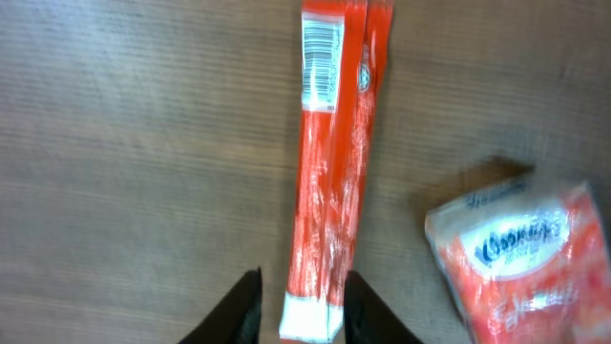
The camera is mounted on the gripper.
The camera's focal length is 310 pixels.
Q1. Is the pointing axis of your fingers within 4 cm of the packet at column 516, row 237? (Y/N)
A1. N.

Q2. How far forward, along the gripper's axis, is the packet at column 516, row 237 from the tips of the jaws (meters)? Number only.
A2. 0.02

